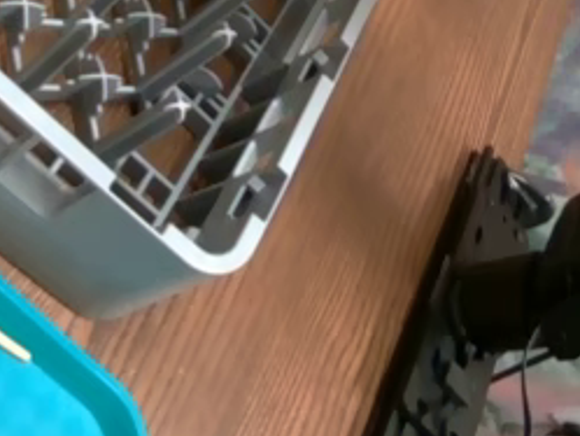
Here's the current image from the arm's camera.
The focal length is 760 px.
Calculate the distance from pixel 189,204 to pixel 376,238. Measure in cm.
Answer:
I get 18.3 centimeters.
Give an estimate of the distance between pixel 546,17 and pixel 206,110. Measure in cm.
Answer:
My estimate is 49.6 centimeters.
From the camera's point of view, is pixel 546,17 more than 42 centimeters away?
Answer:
yep
